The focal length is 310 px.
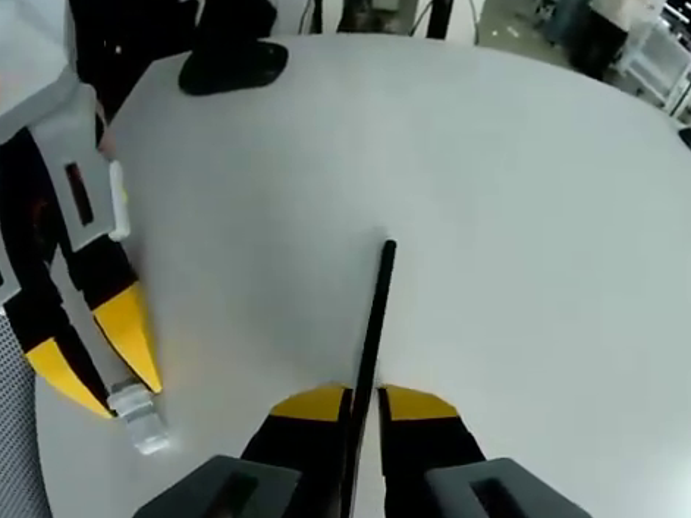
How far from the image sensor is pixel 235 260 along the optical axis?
153 millimetres

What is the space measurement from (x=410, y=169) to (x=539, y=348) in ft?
0.43

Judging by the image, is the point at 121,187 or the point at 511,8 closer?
the point at 121,187

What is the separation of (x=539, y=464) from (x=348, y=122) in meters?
0.24

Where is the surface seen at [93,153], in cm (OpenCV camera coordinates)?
(-9.8, -3.8, 8.5)

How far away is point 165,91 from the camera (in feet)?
0.74

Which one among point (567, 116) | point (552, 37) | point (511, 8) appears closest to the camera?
point (567, 116)

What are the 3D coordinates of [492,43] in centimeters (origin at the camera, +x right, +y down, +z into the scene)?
(123.8, -180.1, 193.4)

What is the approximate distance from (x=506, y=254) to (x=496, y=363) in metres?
0.06

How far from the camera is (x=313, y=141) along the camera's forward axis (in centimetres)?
19.4

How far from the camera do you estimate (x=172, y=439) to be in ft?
0.36

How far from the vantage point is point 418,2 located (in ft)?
4.04

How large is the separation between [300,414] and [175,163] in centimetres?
18.0

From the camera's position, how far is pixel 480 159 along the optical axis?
0.643 feet

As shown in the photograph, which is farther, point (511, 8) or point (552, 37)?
point (511, 8)

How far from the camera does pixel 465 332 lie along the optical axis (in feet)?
0.46

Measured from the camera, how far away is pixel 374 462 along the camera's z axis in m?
0.11

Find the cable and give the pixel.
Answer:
[373,314]
